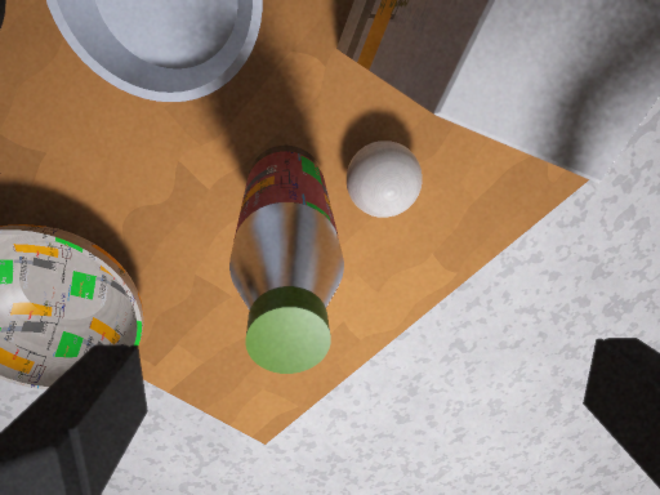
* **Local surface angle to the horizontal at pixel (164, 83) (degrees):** 68
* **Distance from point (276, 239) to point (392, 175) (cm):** 10
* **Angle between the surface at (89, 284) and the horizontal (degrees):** 0
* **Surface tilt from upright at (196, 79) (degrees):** 22
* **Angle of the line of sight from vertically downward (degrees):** 29
